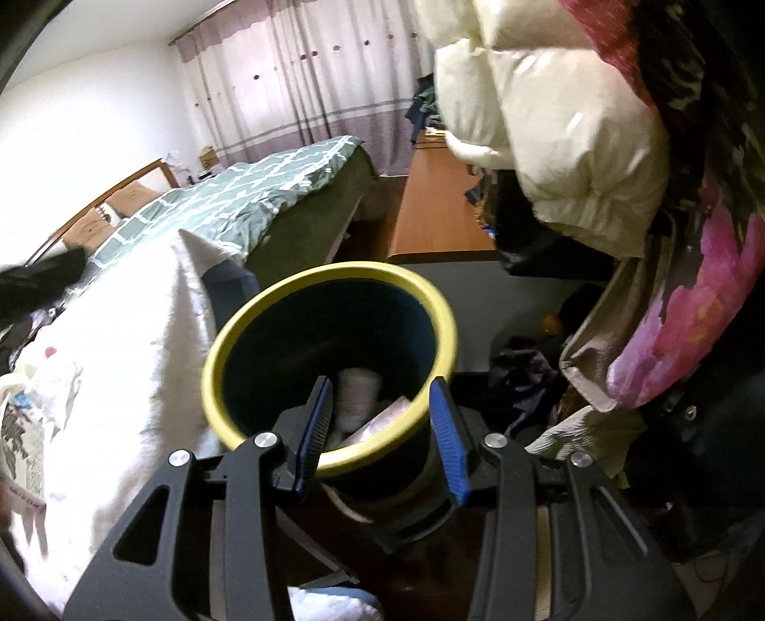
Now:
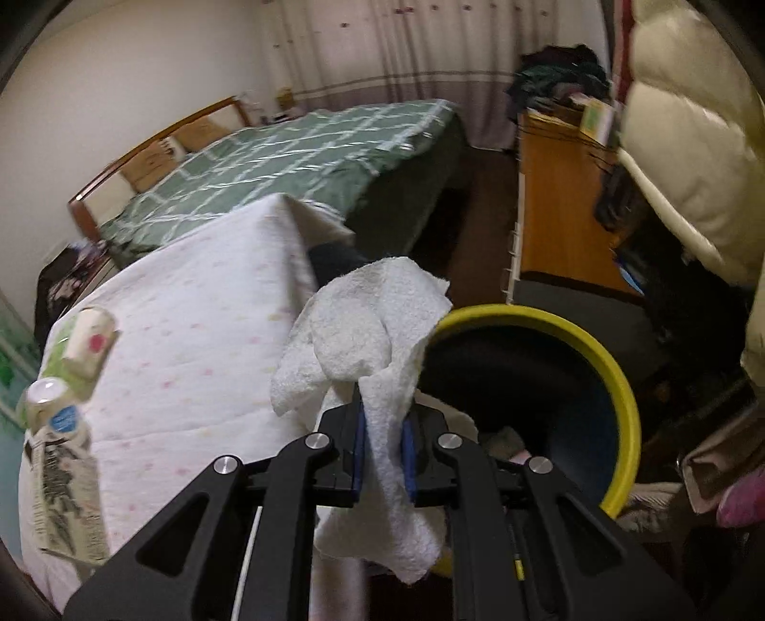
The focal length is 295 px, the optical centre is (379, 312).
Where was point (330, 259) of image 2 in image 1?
[224, 278]
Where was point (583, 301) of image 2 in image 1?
[456, 271]
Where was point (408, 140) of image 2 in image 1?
[307, 177]
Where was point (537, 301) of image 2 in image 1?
hidden
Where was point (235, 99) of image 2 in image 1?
[162, 161]
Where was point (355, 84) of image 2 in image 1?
[270, 134]
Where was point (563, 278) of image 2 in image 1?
[429, 254]
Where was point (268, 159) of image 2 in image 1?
[191, 215]
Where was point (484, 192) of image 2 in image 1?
[397, 216]
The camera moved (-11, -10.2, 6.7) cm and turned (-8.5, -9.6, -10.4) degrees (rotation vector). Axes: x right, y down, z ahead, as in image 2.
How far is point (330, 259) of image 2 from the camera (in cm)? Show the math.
In image 1: (224, 278)
Lens distortion: too large to triangulate
Estimated depth ≈ 46.9 cm
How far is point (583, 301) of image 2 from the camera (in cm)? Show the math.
In image 1: (456, 271)
Lens distortion: too large to triangulate
Estimated depth ≈ 43.7 cm
